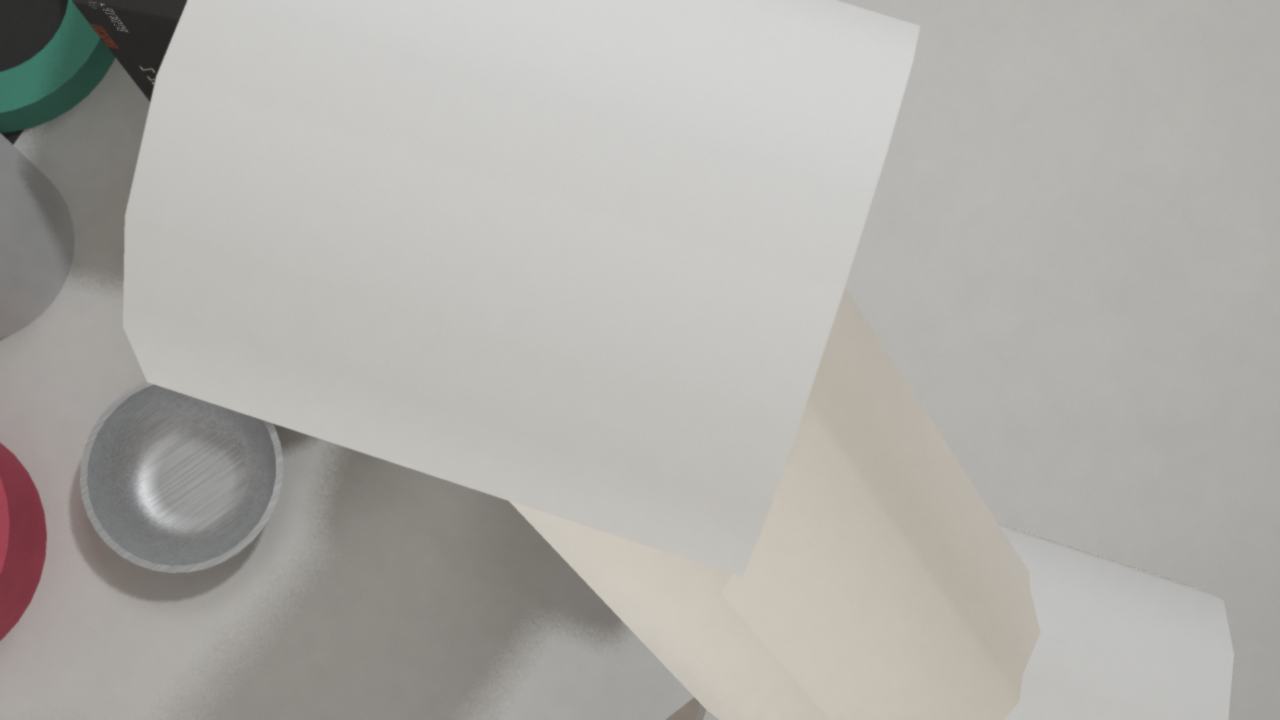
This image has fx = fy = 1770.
* **sensor-to-point (553, 374) distance:** 29 cm
* **sensor-to-point (843, 236) distance:** 28 cm
* **sensor-to-bowl at (179, 479) distance:** 78 cm
* **sensor-to-point (190, 544) distance:** 77 cm
* **sensor-to-point (281, 475) distance:** 76 cm
